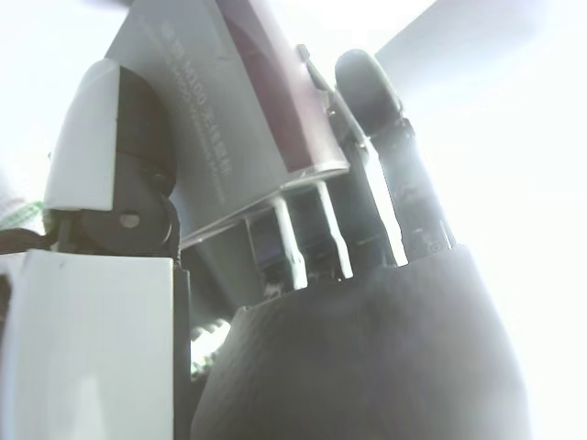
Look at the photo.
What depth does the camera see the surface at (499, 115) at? 15.8 in
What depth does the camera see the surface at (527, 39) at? 13.4 in
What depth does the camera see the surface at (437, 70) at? 16.1 in
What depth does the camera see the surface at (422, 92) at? 17.0 in
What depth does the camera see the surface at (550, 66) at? 13.6 in
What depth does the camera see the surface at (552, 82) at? 13.9 in
